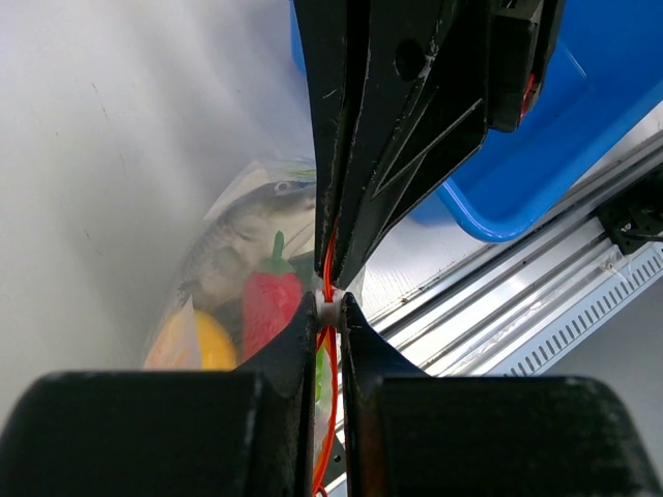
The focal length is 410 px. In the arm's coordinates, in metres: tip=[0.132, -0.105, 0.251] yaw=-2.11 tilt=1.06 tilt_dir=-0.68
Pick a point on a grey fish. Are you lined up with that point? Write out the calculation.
Grey fish: at (238, 240)
Going straight down, the gripper lands at: (296, 306)
Offset right in the image ≈ -0.034 m
Offset up in the image ≈ 0.043 m
Image right, in the arm's axes = (cos(yaw), sin(yaw)) = (cos(-2.11), sin(-2.11)) = (-0.513, -0.858)
Image up, in the arm's axes = (-sin(yaw), cos(yaw)) = (0.858, -0.513)
Move = offset right * image right + offset up * image up = -0.034 * (-0.513, -0.858) + 0.043 * (0.858, -0.513) = (0.054, 0.007) m
Target = tip + move = (0.132, -0.105) + (0.054, 0.007) = (0.186, -0.098) m
Length of the move = sqrt(0.054^2 + 0.007^2) = 0.054 m
Lined up (within 0.02 m)? 0.054 >= 0.02, so no
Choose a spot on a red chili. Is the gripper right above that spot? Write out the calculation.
Red chili: at (272, 290)
Going straight down, the gripper lands at: (296, 306)
Offset right in the image ≈ -0.013 m
Offset up in the image ≈ 0.010 m
Image right, in the arm's axes = (cos(yaw), sin(yaw)) = (cos(-2.11), sin(-2.11)) = (-0.513, -0.858)
Image up, in the arm's axes = (-sin(yaw), cos(yaw)) = (0.858, -0.513)
Move = offset right * image right + offset up * image up = -0.013 * (-0.513, -0.858) + 0.010 * (0.858, -0.513) = (0.015, 0.006) m
Target = tip + move = (0.132, -0.105) + (0.015, 0.006) = (0.147, -0.099) m
Length of the move = sqrt(0.015^2 + 0.006^2) = 0.016 m
Lined up (within 0.02 m)? 0.016 < 0.02, so yes
